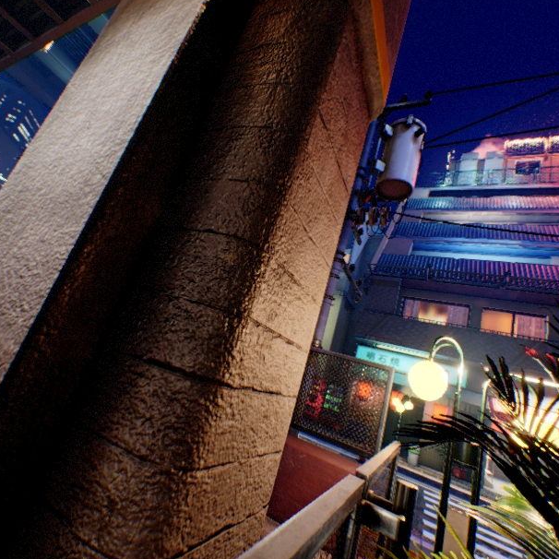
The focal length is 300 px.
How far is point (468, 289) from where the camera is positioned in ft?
41.5

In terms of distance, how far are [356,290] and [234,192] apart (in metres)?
5.86

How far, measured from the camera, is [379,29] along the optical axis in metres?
2.78

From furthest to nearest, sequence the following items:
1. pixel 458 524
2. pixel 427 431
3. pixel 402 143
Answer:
pixel 402 143, pixel 458 524, pixel 427 431

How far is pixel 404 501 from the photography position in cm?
129

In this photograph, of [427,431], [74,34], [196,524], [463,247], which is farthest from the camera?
[74,34]

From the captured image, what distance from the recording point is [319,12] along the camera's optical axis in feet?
7.43

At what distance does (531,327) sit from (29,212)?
52.1 feet

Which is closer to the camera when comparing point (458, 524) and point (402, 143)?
point (458, 524)

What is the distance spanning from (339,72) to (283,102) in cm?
75

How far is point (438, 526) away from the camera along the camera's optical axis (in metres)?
2.18

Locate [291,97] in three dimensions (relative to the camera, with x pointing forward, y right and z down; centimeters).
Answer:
(202, 8, -123)

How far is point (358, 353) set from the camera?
45.4 feet

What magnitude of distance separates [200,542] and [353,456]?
1048 cm

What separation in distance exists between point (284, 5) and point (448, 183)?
22290 mm

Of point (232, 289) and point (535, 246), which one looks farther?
point (535, 246)

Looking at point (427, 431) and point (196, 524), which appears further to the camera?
point (427, 431)

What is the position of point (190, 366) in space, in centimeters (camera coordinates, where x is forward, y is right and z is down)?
(150, -46, 45)

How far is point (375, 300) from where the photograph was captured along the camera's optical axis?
44.5 feet

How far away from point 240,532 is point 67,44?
43.2 m

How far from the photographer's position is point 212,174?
194cm

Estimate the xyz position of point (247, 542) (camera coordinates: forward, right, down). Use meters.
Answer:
(1.99, -0.22, 1.80)

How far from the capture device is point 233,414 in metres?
1.66
